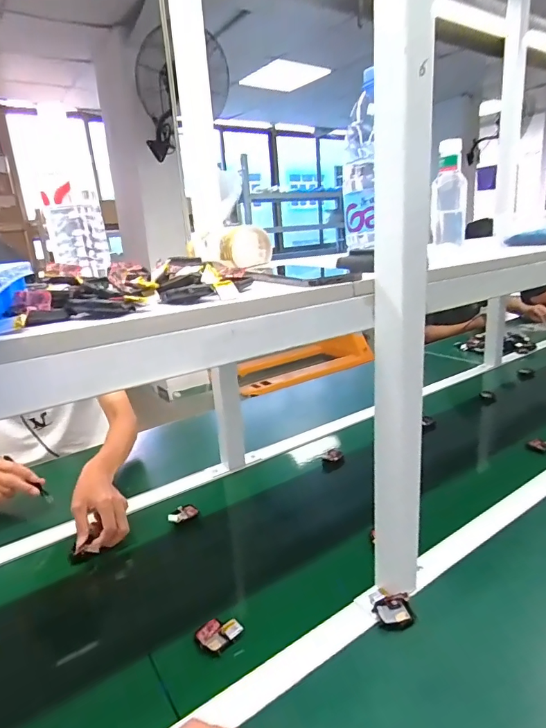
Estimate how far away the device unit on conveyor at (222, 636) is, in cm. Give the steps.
Edges: (200, 648), (235, 618)
Actual size: about 5.8 cm
Size in pixels = sqrt((235 - 200)^2 + (648 - 618)^2) = 46 px
Focal length: about 450 px
Depth = focal length * actual size / size in pixels = 450 * 5.8 / 46 = 56.7 cm
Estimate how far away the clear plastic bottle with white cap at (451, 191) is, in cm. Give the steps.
Edges: (451, 138), (446, 243)
Actual size: about 21.2 cm
Size in pixels = sqrt((451 - 446)^2 + (243 - 138)^2) = 105 px
Depth = focal length * actual size / size in pixels = 450 * 21.2 / 105 = 90.9 cm
